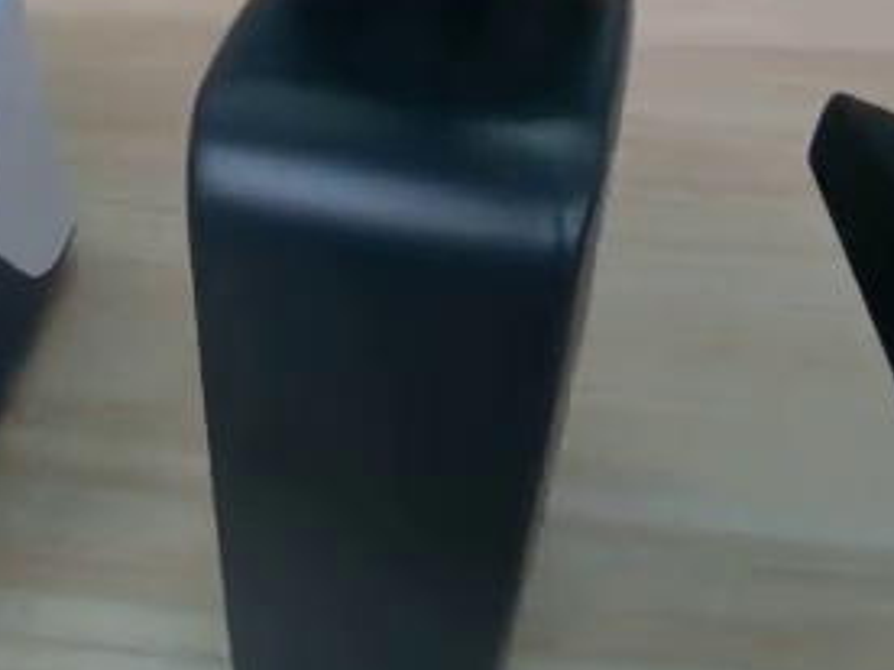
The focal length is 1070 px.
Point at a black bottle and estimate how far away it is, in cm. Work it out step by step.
Location: (419, 212)
Edges: (193, 119), (611, 169)
Size in the image = √((611 − 193)² + (169 − 119)²) = 421 px
Real size ≈ 3.6 cm
Depth = focal length × real size / size in the image = 1070 × 3.6 / 421 = 9.1 cm
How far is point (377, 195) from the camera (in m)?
0.09
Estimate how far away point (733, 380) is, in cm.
20.4
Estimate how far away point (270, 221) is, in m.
0.09
